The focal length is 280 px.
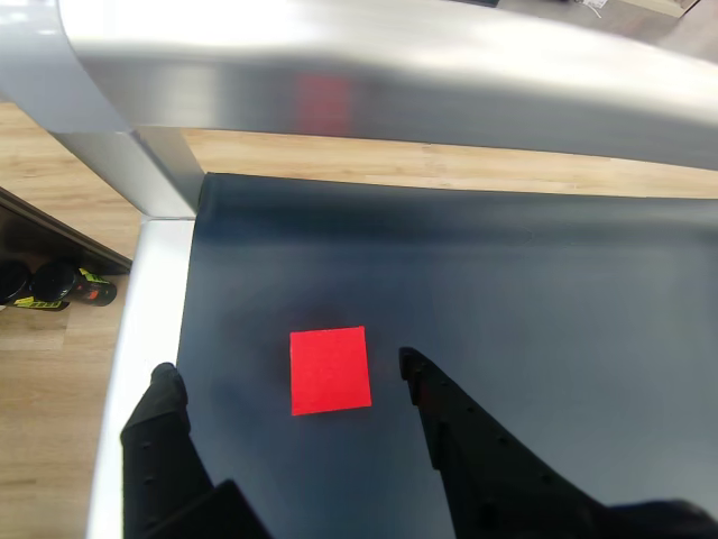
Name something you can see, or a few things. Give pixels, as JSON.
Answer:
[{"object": "red cube", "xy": [329, 371]}]

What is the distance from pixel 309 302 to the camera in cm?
17.5

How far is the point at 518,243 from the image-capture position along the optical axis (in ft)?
0.648

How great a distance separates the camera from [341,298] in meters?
0.177

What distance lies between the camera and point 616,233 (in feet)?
0.676

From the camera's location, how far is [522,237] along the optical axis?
19.9 centimetres
